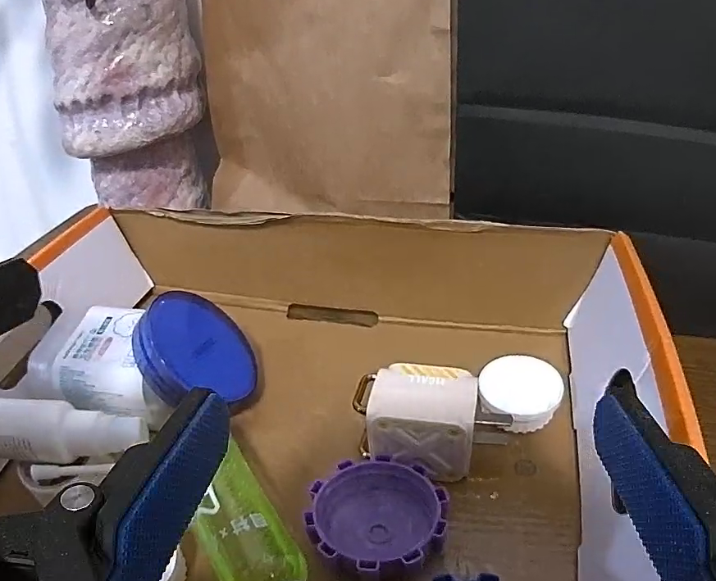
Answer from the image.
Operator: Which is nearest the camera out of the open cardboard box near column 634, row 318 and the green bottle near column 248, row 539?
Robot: green bottle
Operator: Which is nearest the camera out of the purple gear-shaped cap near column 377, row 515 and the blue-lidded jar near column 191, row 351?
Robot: purple gear-shaped cap
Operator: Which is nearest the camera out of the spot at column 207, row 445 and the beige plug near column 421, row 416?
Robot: spot at column 207, row 445
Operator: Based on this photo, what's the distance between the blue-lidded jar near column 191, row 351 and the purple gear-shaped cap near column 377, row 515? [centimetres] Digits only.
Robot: 11.3
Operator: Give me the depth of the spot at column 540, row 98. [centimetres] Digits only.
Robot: 23.1
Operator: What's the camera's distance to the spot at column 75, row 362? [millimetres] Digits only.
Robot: 221
